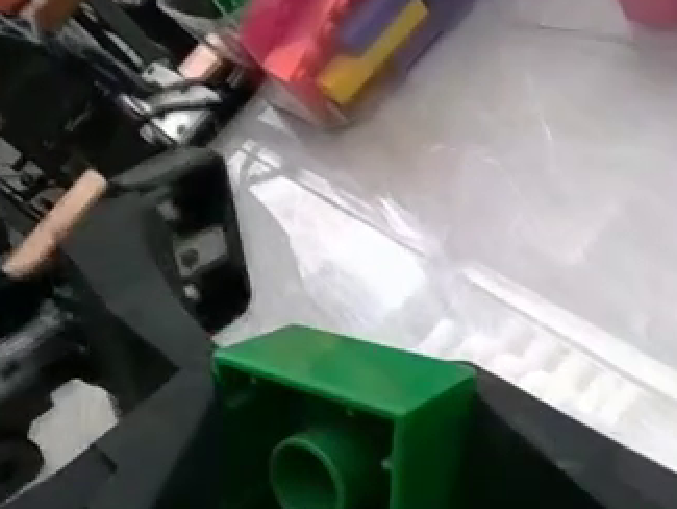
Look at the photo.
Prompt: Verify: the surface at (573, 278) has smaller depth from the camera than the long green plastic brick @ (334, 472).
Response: no

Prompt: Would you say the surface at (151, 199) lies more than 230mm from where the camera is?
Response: no

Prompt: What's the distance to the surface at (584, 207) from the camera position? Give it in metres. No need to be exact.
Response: 0.30m

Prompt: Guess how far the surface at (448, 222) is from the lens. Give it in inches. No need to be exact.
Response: 14in

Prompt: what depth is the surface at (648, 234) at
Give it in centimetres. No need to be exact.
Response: 28cm

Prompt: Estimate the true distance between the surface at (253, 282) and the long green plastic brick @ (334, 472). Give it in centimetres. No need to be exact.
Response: 34cm

